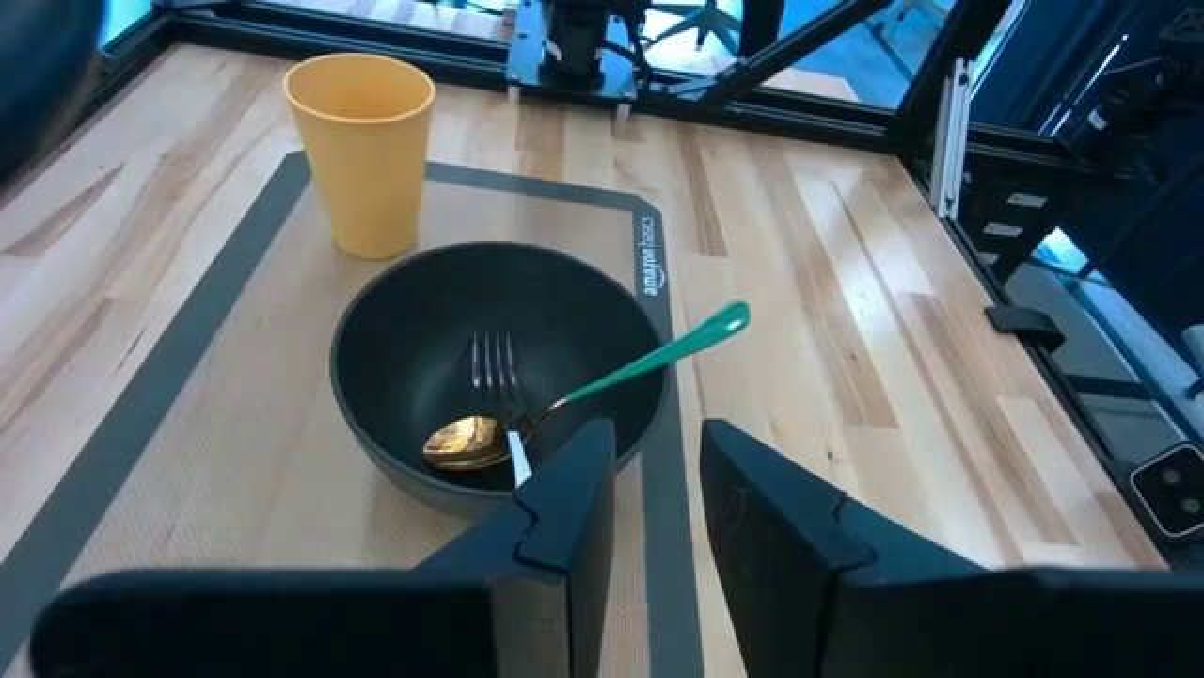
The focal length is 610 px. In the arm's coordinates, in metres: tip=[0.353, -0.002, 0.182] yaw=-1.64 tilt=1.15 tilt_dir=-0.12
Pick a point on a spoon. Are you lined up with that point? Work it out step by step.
Spoon: at (465, 445)
Going straight down, the gripper lands: below the image
Offset right in the image ≈ -0.061 m
Offset up in the image ≈ 0.116 m
Image right, in the arm's axes = (cos(yaw), sin(yaw)) = (cos(-1.64), sin(-1.64)) = (-0.069, -0.998)
Image up, in the arm's axes = (-sin(yaw), cos(yaw)) = (0.998, -0.069)
Move = offset right × image right + offset up × image up = -0.061 × (-0.069, -0.998) + 0.116 × (0.998, -0.069) = (0.120, 0.053) m
Goal = tip + move = (0.353, -0.002) + (0.120, 0.053) = (0.473, 0.051) m
Distance to move = √(0.120² + 0.053²) = 0.131 m
Lined up (within 0.02 m)? 0.131 ≥ 0.02, so no
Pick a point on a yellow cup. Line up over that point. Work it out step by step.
Yellow cup: at (362, 95)
Going straight down, the gripper lands: below the image
Offset right in the image ≈ -0.156 m
Offset up in the image ≈ 0.316 m
Image right, in the arm's axes = (cos(yaw), sin(yaw)) = (cos(-1.64), sin(-1.64)) = (-0.069, -0.998)
Image up, in the arm's axes = (-sin(yaw), cos(yaw)) = (0.998, -0.069)
Move = offset right × image right + offset up × image up = -0.156 × (-0.069, -0.998) + 0.316 × (0.998, -0.069) = (0.326, 0.134) m
Goal = tip + move = (0.353, -0.002) + (0.326, 0.134) = (0.679, 0.132) m
Distance to move = √(0.326² + 0.134²) = 0.352 m
Lined up already (within 0.02 m)? 0.352 ≥ 0.02, so no
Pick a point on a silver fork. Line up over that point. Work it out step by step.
Silver fork: at (495, 370)
Going straight down, the gripper lands: below the image
Offset right in the image ≈ -0.053 m
Offset up in the image ≈ 0.168 m
Image right, in the arm's axes = (cos(yaw), sin(yaw)) = (cos(-1.64), sin(-1.64)) = (-0.069, -0.998)
Image up, in the arm's axes = (-sin(yaw), cos(yaw)) = (0.998, -0.069)
Move = offset right × image right + offset up × image up = -0.053 × (-0.069, -0.998) + 0.168 × (0.998, -0.069) = (0.171, 0.041) m
Goal = tip + move = (0.353, -0.002) + (0.171, 0.041) = (0.524, 0.039) m
Distance to move = √(0.171² + 0.041²) = 0.176 m
Lined up already (within 0.02 m)? 0.176 ≥ 0.02, so no
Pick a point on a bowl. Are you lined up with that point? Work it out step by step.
Bowl: at (471, 289)
Going straight down, the gripper lands: below the image
Offset right in the image ≈ -0.070 m
Offset up in the image ≈ 0.197 m
Image right, in the arm's axes = (cos(yaw), sin(yaw)) = (cos(-1.64), sin(-1.64)) = (-0.069, -0.998)
Image up, in the arm's axes = (-sin(yaw), cos(yaw)) = (0.998, -0.069)
Move = offset right × image right + offset up × image up = -0.070 × (-0.069, -0.998) + 0.197 × (0.998, -0.069) = (0.201, 0.056) m
Goal = tip + move = (0.353, -0.002) + (0.201, 0.056) = (0.554, 0.054) m
Distance to move = √(0.201² + 0.056²) = 0.209 m
Lined up (within 0.02 m)? 0.209 ≥ 0.02, so no
